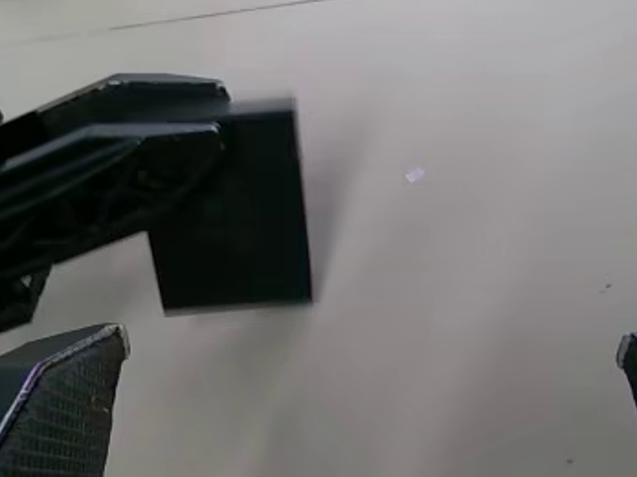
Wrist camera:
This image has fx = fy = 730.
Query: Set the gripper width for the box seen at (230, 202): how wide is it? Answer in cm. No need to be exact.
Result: around 3cm
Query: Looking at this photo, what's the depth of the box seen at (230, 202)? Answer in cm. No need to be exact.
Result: around 19cm
